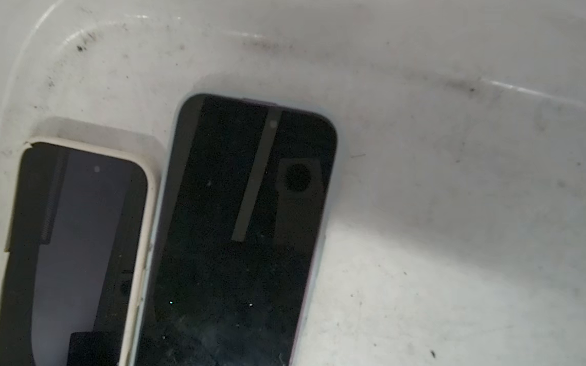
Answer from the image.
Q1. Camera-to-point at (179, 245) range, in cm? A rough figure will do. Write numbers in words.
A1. sixteen centimetres

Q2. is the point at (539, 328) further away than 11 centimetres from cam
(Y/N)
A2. Y

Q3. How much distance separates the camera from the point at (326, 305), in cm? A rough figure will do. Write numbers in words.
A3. sixteen centimetres

